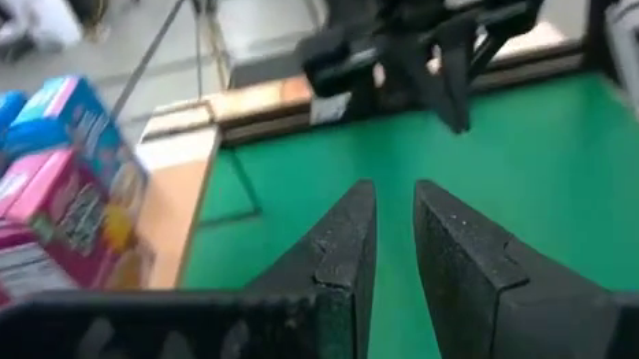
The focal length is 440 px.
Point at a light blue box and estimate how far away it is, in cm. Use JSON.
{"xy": [63, 121], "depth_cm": 33.3}
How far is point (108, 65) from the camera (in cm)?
309.3
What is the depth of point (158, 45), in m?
3.18
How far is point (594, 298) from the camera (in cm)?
3.9
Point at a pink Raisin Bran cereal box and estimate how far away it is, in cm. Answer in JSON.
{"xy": [47, 239], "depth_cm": 24.8}
